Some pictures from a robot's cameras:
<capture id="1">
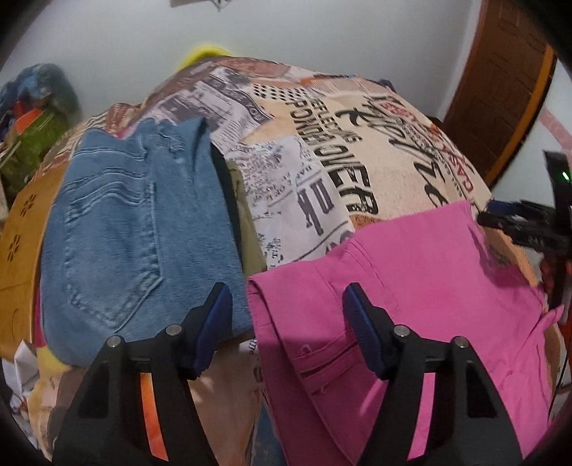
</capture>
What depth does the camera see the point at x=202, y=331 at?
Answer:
7.3 centimetres
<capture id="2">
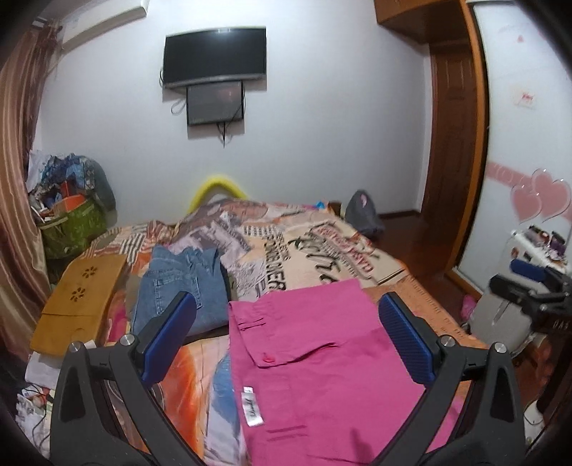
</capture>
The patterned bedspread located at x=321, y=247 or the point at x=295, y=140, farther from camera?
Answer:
The point at x=295, y=140
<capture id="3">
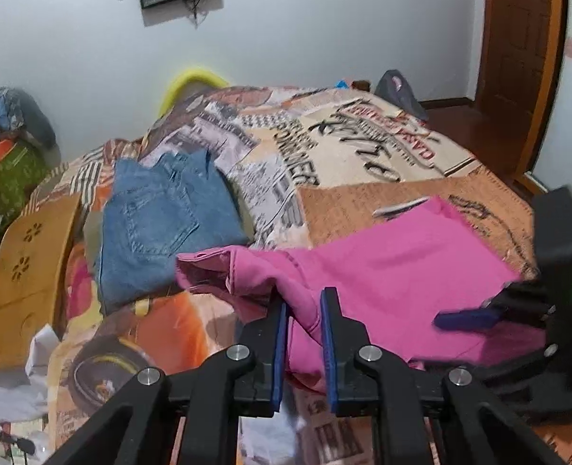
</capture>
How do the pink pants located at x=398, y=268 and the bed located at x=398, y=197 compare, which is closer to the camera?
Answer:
The pink pants
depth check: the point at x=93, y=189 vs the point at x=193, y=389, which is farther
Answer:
The point at x=93, y=189
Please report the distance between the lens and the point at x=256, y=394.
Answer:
6.6 centimetres
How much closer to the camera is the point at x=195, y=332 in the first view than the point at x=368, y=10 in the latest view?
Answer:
123.4 centimetres
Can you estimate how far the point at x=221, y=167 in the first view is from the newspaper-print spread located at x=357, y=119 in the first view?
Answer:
25.1 centimetres
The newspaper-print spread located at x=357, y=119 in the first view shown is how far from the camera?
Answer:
33.0 centimetres
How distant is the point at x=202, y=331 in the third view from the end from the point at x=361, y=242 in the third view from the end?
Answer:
11.5 centimetres
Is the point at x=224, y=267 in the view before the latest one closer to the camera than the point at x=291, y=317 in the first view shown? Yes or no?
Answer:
No
